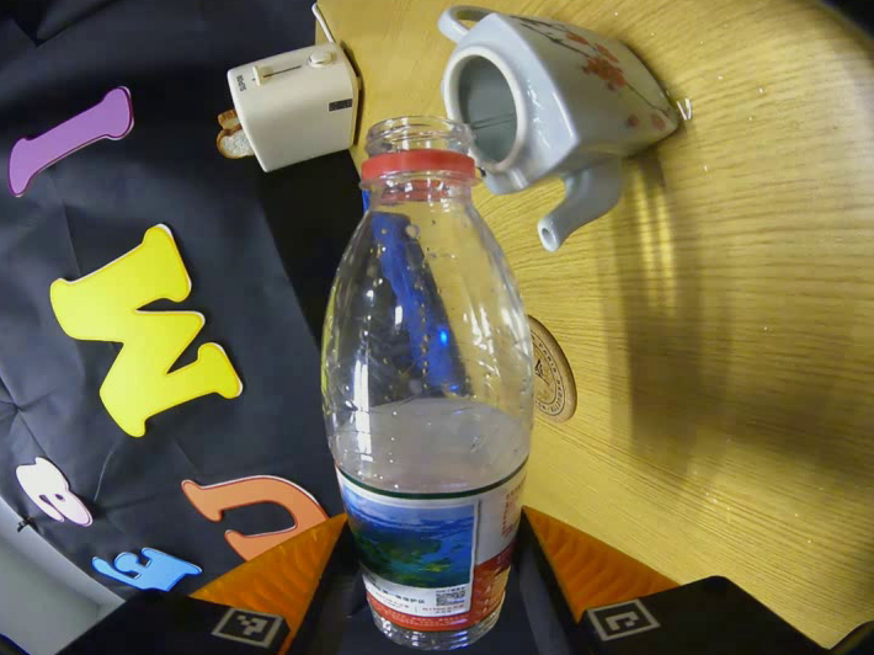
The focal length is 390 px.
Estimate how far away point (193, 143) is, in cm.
46.2
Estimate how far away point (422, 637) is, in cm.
10.9
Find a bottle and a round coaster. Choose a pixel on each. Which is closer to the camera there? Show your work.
Bottle: pixel (426, 353), depth ≈ 9.0 cm
Round coaster: pixel (564, 405), depth ≈ 30.1 cm
Comparison: 9.0 < 30.1
Answer: bottle
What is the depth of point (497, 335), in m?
0.096
